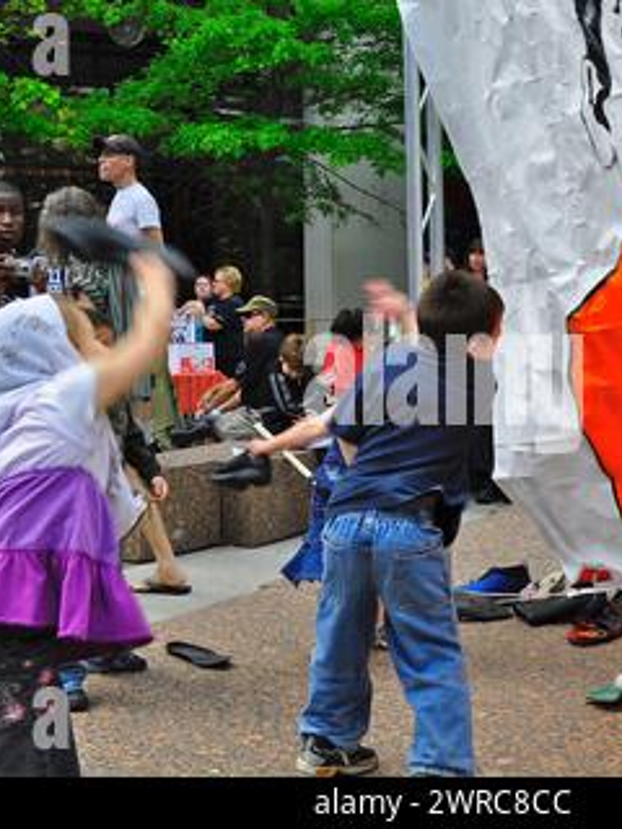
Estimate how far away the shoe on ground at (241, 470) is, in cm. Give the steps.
Endpoints: (211, 475), (272, 465)
Physical size ≈ 16.7 cm
Size in pixels = √((272 - 211)² + (475 - 465)²) = 62 px
Focal length ≈ 1420 px
Distance from the camera = focal length · physical size / size in pixels = 1420 · 16.7 / 62 = 382.5 cm
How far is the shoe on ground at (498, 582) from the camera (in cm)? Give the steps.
Endpoints: (458, 587), (531, 580)
Physical size ≈ 33.6 cm
Size in pixels = √((531 - 458)² + (587 - 580)²) = 73 px
Distance from the camera = focal length · physical size / size in pixels = 1420 · 33.6 / 73 = 653.6 cm
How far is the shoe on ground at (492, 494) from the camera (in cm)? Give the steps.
Endpoints: (475, 500), (510, 500)
Physical size ≈ 23.4 cm
Size in pixels = 510 - 475 = 35 px
Distance from the camera = focal length · physical size / size in pixels = 1420 · 23.4 / 35 = 949.4 cm
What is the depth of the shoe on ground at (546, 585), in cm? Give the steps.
Endpoints: (517, 597), (568, 585)
Physical size ≈ 23.0 cm
Size in pixels = √((568 - 517)² + (597 - 585)²) = 52 px
Distance from the camera = focal length · physical size / size in pixels = 1420 · 23.0 / 52 = 628.1 cm
